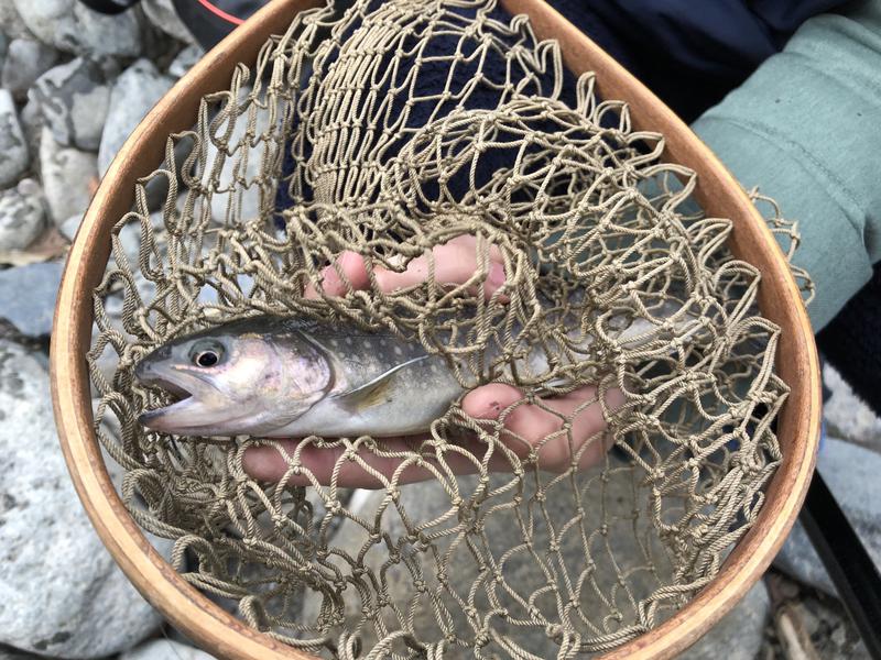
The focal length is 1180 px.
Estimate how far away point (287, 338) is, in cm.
46.4
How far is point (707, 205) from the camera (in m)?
0.502
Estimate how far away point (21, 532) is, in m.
0.614
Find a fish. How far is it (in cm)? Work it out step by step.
Position in the image: (319, 380)
Edge pixels: (143, 384), (689, 331)
Size in pixels = √((689 - 143)² + (384 - 331)²) = 549 px
Real size ≈ 21.5 cm
Depth = focal length × real size / size in pixels = 1180 × 21.5 / 549 = 46.2 cm
